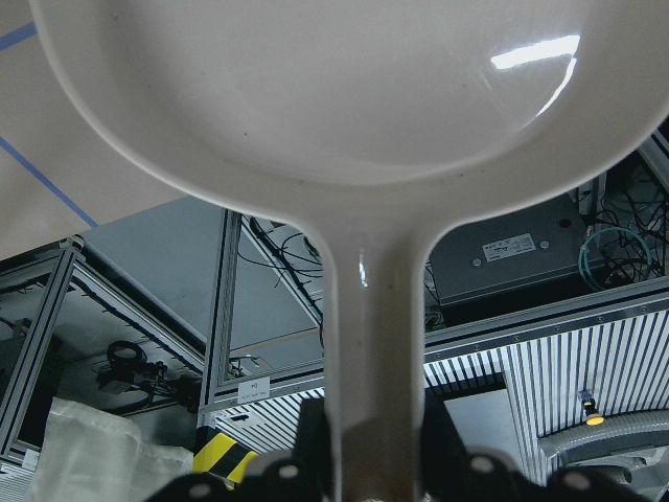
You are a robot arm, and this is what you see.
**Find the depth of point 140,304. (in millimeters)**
2037mm

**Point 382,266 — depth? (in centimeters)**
15.0cm

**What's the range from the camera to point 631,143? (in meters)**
0.156m

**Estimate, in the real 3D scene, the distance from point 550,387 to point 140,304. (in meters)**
1.607m

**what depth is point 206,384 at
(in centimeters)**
108.4cm

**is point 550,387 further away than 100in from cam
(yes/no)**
No

